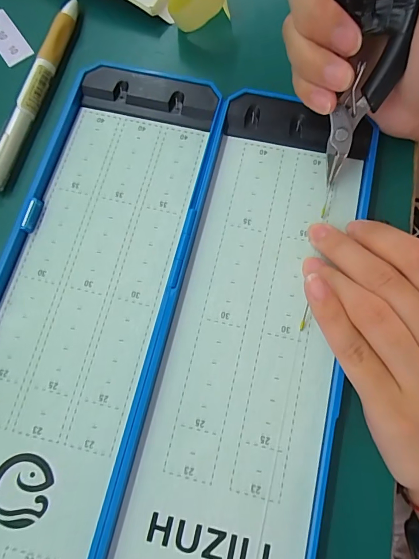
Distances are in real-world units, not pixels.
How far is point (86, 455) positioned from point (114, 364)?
0.04m

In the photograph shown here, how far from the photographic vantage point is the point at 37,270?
195 mm

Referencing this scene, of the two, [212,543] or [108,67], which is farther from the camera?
[108,67]

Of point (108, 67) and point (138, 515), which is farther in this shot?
point (108, 67)

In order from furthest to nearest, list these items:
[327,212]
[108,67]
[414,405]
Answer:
1. [108,67]
2. [327,212]
3. [414,405]

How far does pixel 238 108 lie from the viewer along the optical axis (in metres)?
0.20

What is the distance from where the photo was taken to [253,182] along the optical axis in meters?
0.20

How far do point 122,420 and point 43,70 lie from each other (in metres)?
0.20

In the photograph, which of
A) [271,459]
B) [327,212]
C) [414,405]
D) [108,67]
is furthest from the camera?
[108,67]

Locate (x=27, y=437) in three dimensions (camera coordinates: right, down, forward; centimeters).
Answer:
(-8.3, 7.2, 17.8)

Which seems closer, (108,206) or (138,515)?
(138,515)

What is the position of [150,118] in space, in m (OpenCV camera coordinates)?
(-0.035, -0.096, 0.208)

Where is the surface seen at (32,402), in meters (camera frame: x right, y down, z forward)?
(-0.083, 0.058, 0.181)

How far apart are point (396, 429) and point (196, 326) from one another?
0.10m

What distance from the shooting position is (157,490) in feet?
0.55

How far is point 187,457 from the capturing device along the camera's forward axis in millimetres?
170

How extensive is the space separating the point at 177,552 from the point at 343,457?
0.266 ft

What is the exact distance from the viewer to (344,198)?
0.616 ft

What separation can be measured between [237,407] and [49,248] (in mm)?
127

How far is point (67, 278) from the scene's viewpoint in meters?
0.19

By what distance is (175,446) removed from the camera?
6.75 inches

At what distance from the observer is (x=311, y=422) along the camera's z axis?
0.545ft

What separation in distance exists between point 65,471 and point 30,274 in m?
0.10
